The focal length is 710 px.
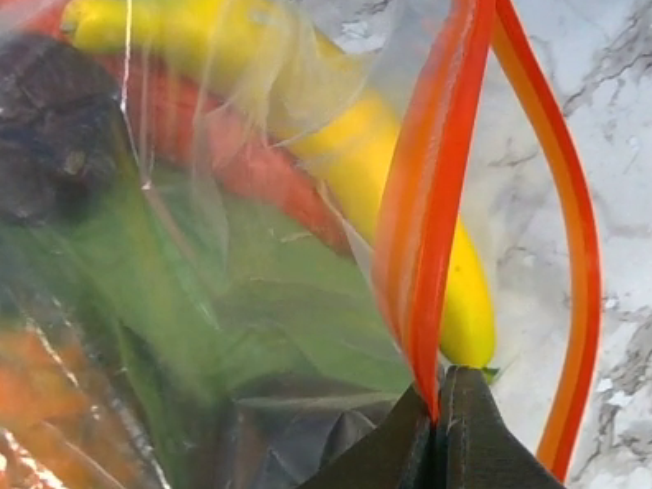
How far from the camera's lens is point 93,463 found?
23.4 cm

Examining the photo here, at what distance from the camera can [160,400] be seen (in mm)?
240

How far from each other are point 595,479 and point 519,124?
165 mm

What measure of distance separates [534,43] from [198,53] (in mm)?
165

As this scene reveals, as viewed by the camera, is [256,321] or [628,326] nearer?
[256,321]

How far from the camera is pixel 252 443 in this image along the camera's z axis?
0.788ft

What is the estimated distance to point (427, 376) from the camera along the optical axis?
0.12 m

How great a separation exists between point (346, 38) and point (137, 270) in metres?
0.14

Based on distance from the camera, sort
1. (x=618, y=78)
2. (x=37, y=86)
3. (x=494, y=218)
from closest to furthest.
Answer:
(x=37, y=86) < (x=494, y=218) < (x=618, y=78)

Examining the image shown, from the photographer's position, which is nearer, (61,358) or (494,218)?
(61,358)

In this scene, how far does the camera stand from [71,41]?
0.770 ft

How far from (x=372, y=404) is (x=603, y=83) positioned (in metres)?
0.20

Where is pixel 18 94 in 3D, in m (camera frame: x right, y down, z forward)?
(-0.087, -0.043, 0.233)

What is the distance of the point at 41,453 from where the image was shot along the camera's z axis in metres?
0.23

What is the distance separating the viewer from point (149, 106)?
0.24 metres

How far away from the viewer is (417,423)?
107mm

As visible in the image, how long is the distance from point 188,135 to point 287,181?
0.109 feet

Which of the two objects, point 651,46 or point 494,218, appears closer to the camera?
point 494,218

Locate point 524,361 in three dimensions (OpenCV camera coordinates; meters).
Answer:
(0.086, 0.051, 0.301)

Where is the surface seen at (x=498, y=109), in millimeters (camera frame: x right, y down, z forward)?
(77, -61, 317)

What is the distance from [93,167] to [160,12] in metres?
0.05

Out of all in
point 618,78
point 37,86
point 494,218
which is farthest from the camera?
point 618,78

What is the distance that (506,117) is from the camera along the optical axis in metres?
0.32
